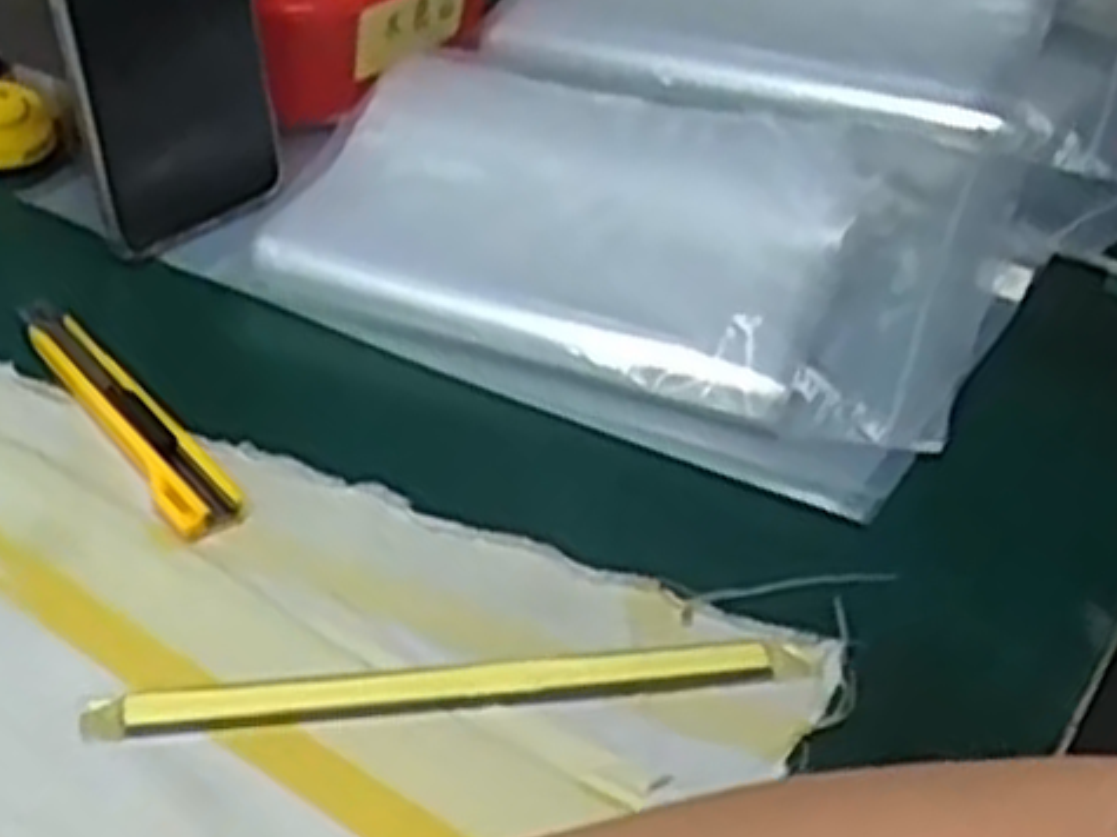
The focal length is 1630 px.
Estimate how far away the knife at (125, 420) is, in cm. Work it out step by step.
Opposite edges: (31, 307), (221, 527)
Actual span across the view ≈ 9.2 cm
Span in the image = √((221 - 31)² + (527 - 307)²) = 291 px
Distance = focal length × actual span / span in the image = 1630 × 9.2 / 291 = 51.5 cm
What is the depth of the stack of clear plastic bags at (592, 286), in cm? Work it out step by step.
Opposite edges: (168, 259), (1022, 171)
Actual span across the view ≈ 31.1 cm
Span in the image = √((1022 - 168)² + (259 - 171)²) = 859 px
Distance = focal length × actual span / span in the image = 1630 × 31.1 / 859 = 59.0 cm
